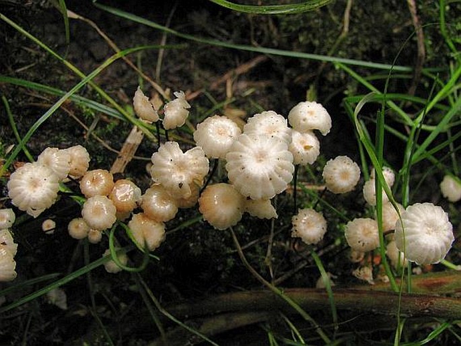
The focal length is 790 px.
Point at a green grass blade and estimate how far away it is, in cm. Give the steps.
Location: (326, 287)
Opposite edges: (313, 250), (337, 329)
Apparent size = √((337 - 313)² + (329 - 250)²) = 83 px
Physical size ≈ 1.5 cm
Distance from the camera = focal length × physical size / apparent size = 790 × 1.5 / 83 = 14.3 cm
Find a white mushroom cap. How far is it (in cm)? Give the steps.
Location: (259, 166)
Opposite edges: (228, 152), (291, 180)
Apparent size = √((291 - 228)² + (180 - 152)²) = 69 px
Physical size ≈ 1.1 cm
Distance from the camera = focal length × physical size / apparent size = 790 × 1.1 / 69 = 12.6 cm
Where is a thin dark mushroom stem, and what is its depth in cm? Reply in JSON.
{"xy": [295, 189], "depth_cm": 15.1}
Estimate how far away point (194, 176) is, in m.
0.132
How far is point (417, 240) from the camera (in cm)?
13.0
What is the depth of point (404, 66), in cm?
18.0
